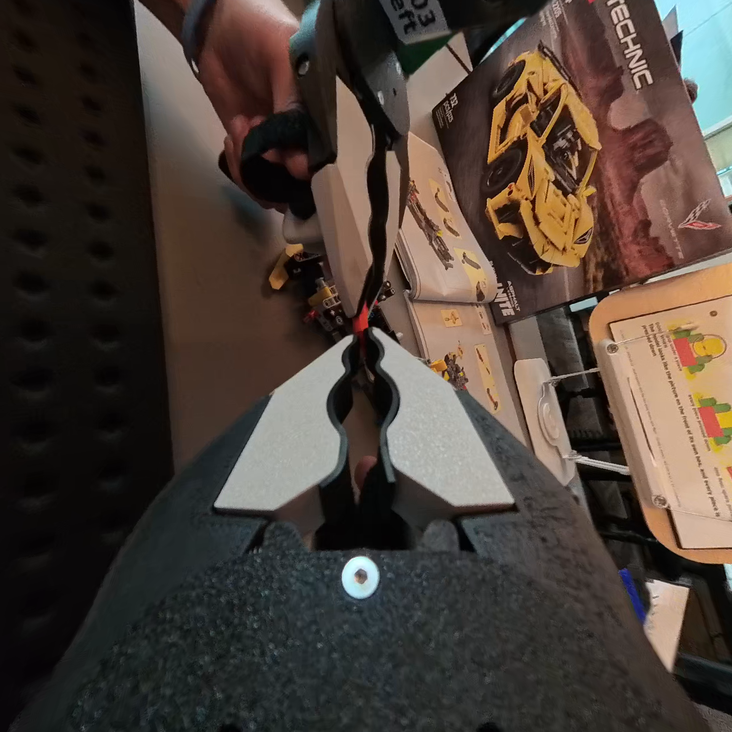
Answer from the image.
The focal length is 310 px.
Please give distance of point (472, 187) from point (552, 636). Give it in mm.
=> 574
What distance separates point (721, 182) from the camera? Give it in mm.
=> 2943
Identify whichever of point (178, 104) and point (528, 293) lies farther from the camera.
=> point (528, 293)
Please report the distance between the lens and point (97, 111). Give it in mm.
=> 167
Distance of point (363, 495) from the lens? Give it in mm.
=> 221
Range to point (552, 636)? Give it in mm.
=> 43
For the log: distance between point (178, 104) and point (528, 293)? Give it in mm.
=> 455
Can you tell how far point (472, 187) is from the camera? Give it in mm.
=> 493
